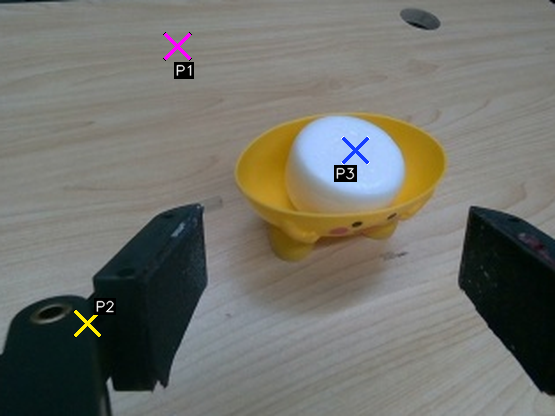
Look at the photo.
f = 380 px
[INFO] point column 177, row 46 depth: 355 millimeters
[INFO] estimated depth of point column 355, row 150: 206 millimeters
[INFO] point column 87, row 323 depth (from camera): 62 millimeters
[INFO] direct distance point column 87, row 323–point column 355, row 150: 169 millimeters
